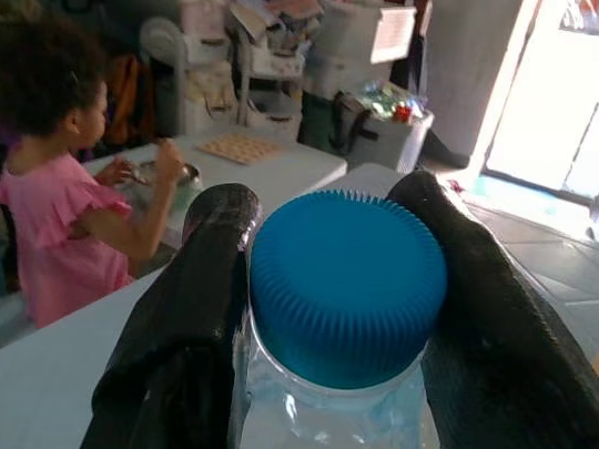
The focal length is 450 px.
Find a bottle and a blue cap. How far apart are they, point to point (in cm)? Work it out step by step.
Bottle: at (343, 314), depth ≈ 6.1 cm
Blue cap: at (348, 268), depth ≈ 6.6 cm
Gap across the image ≈ 0.5 cm
Depth gap = 6.6 - 6.1 = 0.5 cm
Distance = √(gap across the image² + depth gap²) = √(0.5² + 0.5²) = 0.7 cm
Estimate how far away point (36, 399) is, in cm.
25.6
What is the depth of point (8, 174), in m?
0.816
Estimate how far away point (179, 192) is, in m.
1.012
